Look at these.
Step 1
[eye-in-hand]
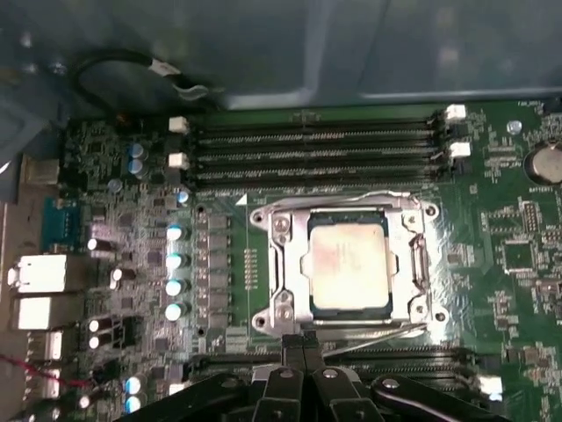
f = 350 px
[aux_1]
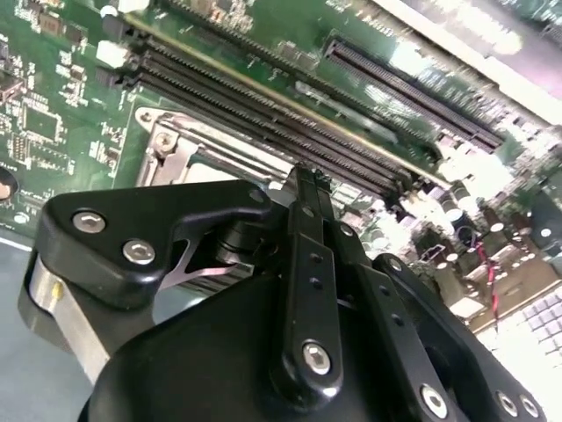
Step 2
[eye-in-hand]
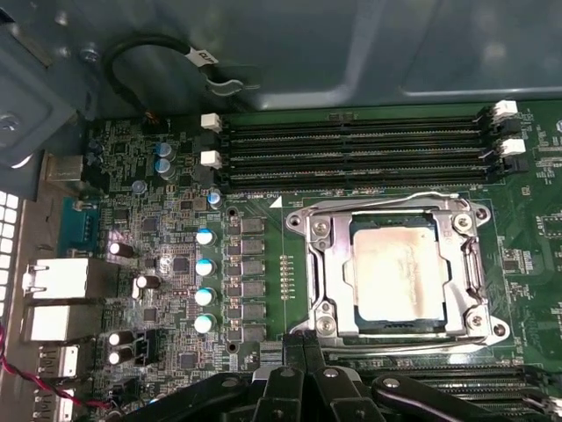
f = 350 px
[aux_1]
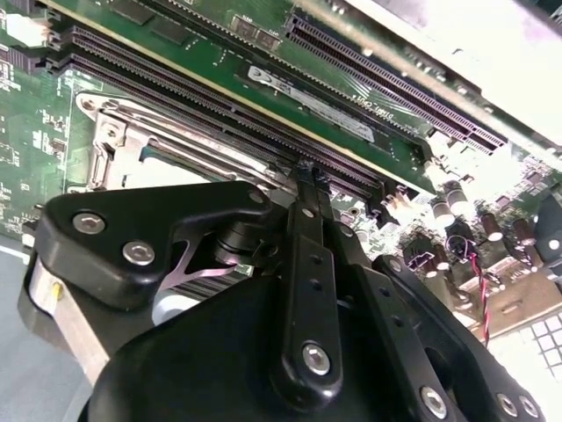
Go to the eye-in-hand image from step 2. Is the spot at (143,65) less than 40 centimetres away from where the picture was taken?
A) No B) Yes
B)
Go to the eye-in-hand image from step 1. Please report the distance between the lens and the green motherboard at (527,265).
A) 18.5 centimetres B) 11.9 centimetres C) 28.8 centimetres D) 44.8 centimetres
A)
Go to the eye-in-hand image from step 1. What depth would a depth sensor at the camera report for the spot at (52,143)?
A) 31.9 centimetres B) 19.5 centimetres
B)
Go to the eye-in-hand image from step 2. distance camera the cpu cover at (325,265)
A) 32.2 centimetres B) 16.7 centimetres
B)
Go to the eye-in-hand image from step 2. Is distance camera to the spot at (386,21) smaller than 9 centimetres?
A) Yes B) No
B)
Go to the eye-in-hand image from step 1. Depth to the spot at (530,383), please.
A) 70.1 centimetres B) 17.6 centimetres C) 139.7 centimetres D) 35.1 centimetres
B)
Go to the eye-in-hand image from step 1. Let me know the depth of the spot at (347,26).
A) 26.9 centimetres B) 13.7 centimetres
B)
